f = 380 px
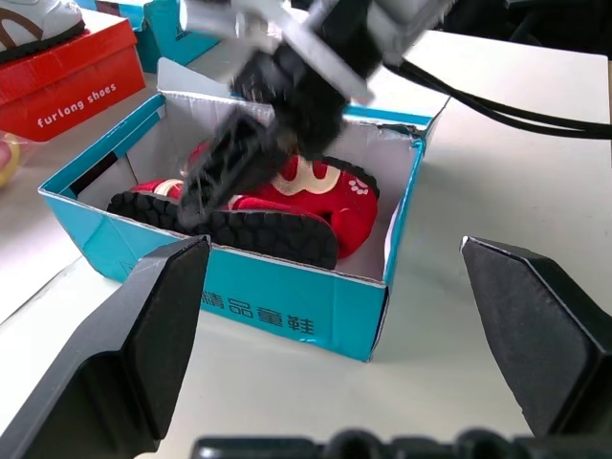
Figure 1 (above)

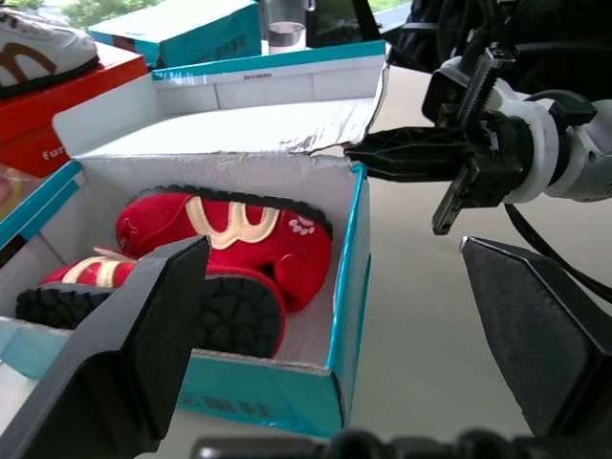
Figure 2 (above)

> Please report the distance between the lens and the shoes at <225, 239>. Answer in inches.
10.1 inches
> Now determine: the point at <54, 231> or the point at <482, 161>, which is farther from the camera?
The point at <54, 231>
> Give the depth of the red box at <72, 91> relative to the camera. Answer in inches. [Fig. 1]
16.5 inches
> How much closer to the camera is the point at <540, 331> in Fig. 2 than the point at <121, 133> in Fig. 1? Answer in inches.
8.0 inches
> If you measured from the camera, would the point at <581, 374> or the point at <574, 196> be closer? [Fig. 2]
The point at <581, 374>
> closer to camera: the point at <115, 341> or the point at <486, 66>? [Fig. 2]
The point at <115, 341>
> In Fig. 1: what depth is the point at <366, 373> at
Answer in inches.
8.5 inches
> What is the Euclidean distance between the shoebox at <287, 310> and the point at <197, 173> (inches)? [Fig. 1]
3.5 inches
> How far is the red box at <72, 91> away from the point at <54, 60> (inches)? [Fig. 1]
1.4 inches
